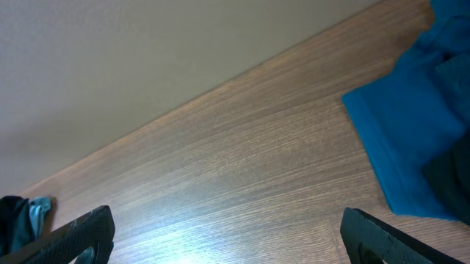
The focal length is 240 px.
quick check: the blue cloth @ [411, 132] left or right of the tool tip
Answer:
right
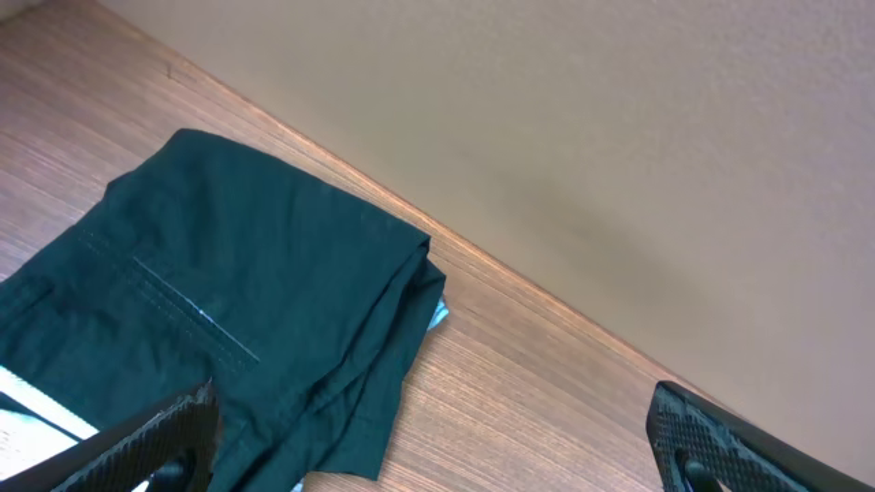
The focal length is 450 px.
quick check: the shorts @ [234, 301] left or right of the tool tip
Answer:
left
